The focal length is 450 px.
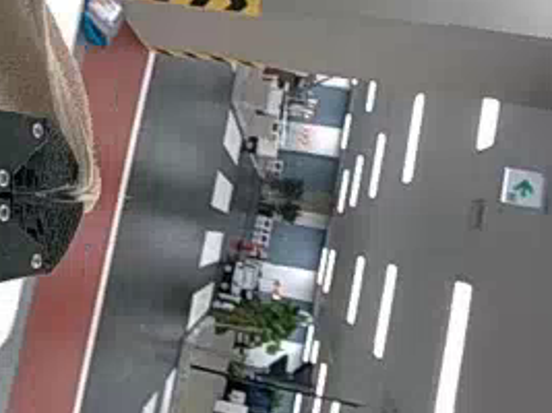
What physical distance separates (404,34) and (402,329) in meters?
4.123

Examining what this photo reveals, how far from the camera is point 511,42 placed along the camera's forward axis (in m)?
2.131

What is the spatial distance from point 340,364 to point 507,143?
6240 millimetres

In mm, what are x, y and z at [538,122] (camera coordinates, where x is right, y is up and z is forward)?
(1806, 583, 3263)

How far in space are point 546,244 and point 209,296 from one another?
6.151 meters

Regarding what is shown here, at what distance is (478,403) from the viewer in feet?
11.076

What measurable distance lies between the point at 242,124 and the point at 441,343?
5.051 m

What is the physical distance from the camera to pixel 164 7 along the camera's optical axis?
2.256 m

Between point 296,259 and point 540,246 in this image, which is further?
point 296,259

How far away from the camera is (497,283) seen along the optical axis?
3428 millimetres

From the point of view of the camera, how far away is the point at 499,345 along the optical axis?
10.664 feet

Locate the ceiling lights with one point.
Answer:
(451, 358)

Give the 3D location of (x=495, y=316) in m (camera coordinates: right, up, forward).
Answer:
(1.545, -0.784, 3.367)

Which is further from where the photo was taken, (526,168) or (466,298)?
(466,298)

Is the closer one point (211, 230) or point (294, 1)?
point (294, 1)

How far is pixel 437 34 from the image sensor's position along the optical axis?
2.153 m

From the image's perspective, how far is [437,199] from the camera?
5.088 meters

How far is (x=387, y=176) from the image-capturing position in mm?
7895
